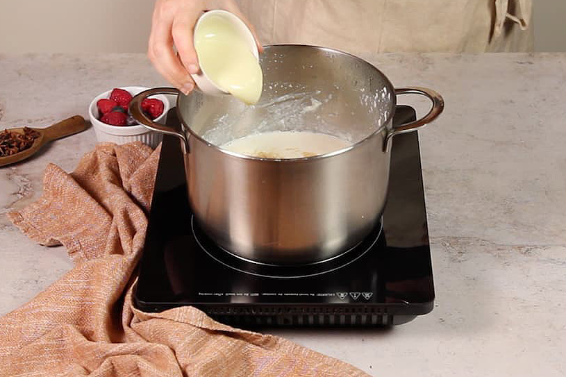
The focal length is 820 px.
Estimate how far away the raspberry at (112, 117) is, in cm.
121.9
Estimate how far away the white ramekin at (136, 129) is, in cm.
122.4
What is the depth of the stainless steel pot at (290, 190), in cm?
92.0
